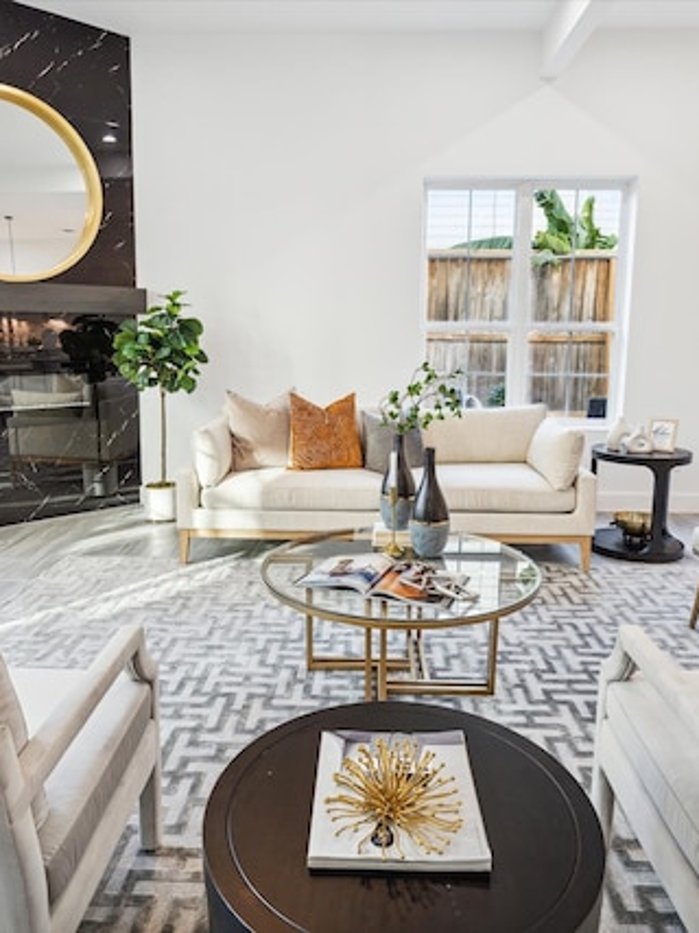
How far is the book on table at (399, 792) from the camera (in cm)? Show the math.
Opposite edges: (306, 849), (491, 850)
True span ≈ 26.8 cm
Span in the image = √((491 − 306)² + (850 − 849)²) = 185 px
Focal length ≈ 750 px
Distance from the camera = focal length × true span ÷ span in the image = 750 × 26.8 ÷ 185 = 108.6 cm
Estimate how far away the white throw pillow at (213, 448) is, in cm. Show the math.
Opposite edges: (212, 420), (214, 487)
True span ≈ 35.0 cm
Span in the image = √((214 − 212)² + (487 − 420)²) = 67 px
Distance from the camera = focal length × true span ÷ span in the image = 750 × 35.0 ÷ 67 = 391.8 cm
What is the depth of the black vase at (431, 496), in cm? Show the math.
Opposite edges: (429, 447), (429, 559)
True span ≈ 36.9 cm
Span in the image = 559 − 447 = 112 px
Distance from the camera = focal length × true span ÷ span in the image = 750 × 36.9 ÷ 112 = 247.1 cm
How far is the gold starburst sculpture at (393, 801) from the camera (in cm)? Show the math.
Opposite edges: (323, 799), (461, 800)
True span ≈ 20.9 cm
Span in the image = √((461 − 323)² + (800 − 799)²) = 138 px
Distance from the camera = focal length × true span ÷ span in the image = 750 × 20.9 ÷ 138 = 113.6 cm
